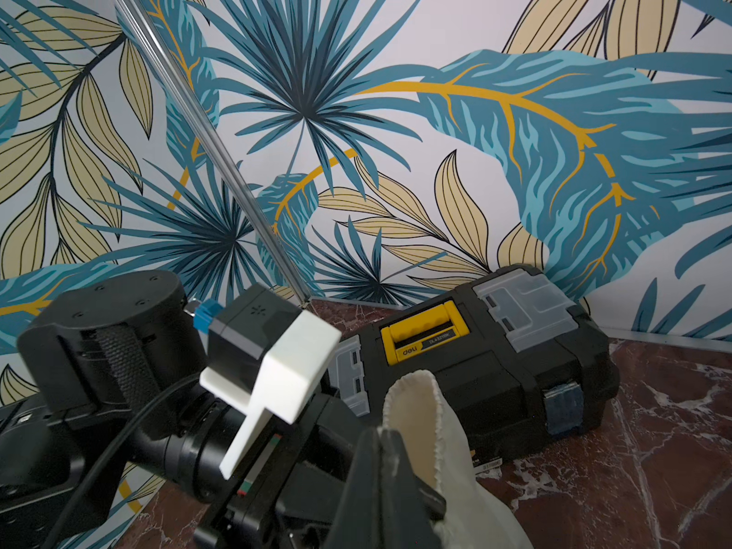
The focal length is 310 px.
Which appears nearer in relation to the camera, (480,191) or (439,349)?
(439,349)

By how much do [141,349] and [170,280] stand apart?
39 mm

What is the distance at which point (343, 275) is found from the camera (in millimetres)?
866

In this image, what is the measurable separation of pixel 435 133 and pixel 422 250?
9.24 inches

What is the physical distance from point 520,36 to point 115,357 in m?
0.505

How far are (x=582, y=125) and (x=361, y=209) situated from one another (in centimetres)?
42.0

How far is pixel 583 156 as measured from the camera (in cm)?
42.2

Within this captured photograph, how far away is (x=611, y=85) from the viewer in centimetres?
36.4

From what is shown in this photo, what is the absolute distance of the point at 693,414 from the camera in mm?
405

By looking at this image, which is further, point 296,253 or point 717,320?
point 296,253

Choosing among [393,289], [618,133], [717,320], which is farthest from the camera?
[393,289]

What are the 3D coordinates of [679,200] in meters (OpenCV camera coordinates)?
(0.424, -0.093, 0.396)

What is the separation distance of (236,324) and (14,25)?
30.12 inches

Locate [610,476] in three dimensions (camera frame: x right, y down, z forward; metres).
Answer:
(0.321, 0.246, 0.393)

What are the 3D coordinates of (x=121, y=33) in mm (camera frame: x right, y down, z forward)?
(-488, -451, 630)

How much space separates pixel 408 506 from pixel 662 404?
0.566m

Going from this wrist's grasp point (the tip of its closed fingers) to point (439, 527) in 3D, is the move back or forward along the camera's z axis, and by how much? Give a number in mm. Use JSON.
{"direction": "forward", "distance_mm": 44}

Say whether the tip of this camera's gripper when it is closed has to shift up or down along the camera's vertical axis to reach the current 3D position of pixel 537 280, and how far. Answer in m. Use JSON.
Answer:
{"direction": "up", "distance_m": 0.041}

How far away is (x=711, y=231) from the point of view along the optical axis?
399 mm

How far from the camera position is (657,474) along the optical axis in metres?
0.376

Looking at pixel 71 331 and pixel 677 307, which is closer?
pixel 71 331

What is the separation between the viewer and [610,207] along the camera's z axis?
44.3cm

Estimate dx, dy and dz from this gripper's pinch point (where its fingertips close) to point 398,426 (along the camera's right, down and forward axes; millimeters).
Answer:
(16, 42, 103)

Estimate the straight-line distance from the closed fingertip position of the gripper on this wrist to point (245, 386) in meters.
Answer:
0.065

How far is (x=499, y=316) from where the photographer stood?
41.8 cm

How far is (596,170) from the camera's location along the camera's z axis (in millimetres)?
425

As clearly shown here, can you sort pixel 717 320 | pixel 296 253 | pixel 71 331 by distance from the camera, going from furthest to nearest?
pixel 296 253
pixel 717 320
pixel 71 331
